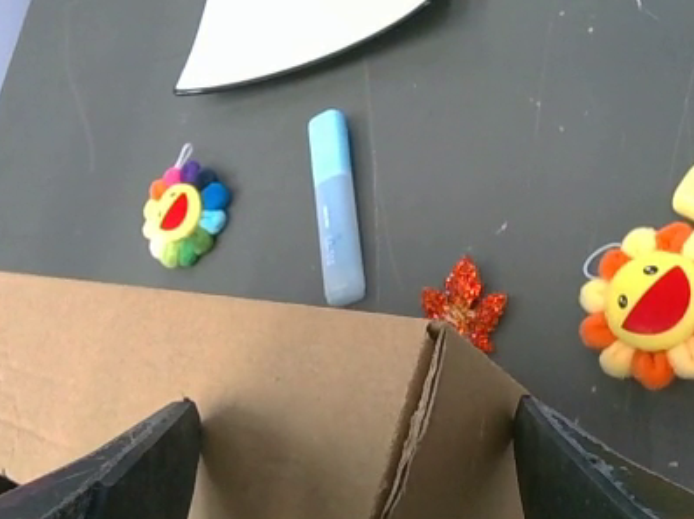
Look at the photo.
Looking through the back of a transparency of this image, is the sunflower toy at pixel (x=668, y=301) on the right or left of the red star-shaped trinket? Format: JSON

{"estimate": "left"}

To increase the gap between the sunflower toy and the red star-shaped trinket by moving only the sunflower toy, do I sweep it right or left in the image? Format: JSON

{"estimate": "right"}

